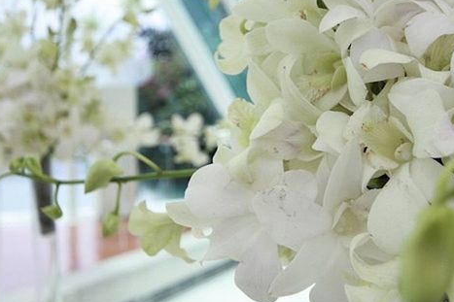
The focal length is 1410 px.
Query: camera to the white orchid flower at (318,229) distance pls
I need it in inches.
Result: Estimated at 22.0in.
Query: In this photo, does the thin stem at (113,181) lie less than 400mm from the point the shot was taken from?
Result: no
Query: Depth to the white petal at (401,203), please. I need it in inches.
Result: Close to 20.9in.
